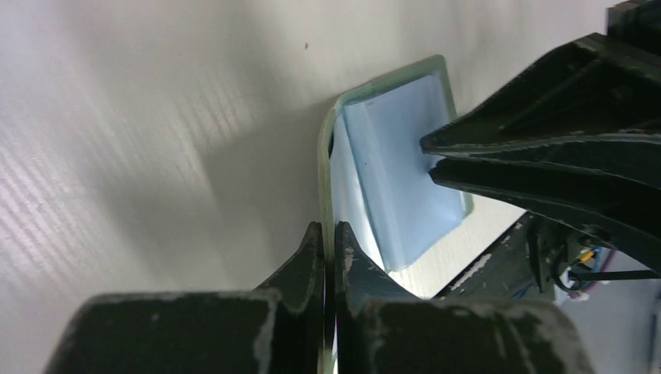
**For the point at column 608, row 322 and the point at column 245, row 106, which is farther from the camera?**
Comparing how far the point at column 608, row 322 and the point at column 245, row 106 are from the camera, the farther is the point at column 608, row 322.

**How far away does the point at column 339, row 97 sit from the point where this was shot?**
Looking through the camera, the point at column 339, row 97 is about 6.3 in away.

**Is it more than 3 in from the camera to the point at column 554, row 147?**
Yes

**What's the distance between the point at column 245, row 106 and the point at column 552, row 272?**
A straight line from the point at column 245, row 106 to the point at column 552, row 272 would be 12.3 in long.

**So how far away from us is the point at column 552, row 272 in this picture?**
From the viewpoint of this photo, the point at column 552, row 272 is 12.1 in away.

**What's the as-the-crow-flies distance from the point at column 200, row 118 to the point at column 501, row 241?**
Between the point at column 200, row 118 and the point at column 501, row 241, the distance is 9.4 in.

